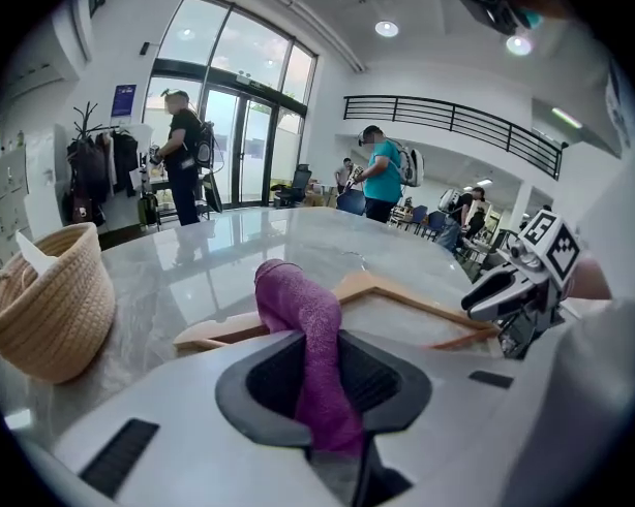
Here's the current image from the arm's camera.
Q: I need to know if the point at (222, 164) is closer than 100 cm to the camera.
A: no
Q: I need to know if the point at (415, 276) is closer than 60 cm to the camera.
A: yes
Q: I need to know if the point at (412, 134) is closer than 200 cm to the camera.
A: no
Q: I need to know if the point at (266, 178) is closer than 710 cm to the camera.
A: yes
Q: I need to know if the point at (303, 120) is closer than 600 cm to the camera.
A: yes
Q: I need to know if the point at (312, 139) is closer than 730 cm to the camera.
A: yes
